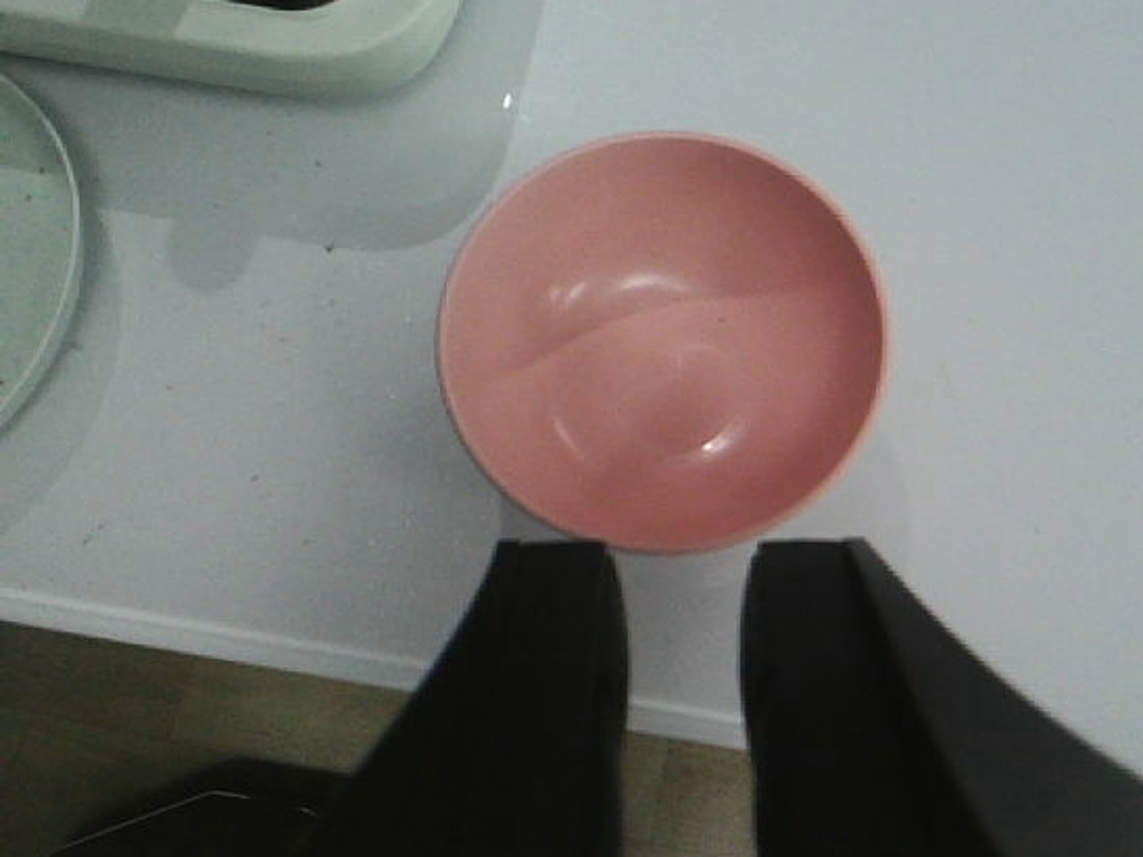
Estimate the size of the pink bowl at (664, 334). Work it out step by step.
Actual size ≈ 13.3 cm
Edges: (439, 341), (887, 341)
Size in the image = 887 − 439 = 448 px
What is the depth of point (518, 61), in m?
0.406
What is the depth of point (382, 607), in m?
0.337
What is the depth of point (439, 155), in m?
0.392
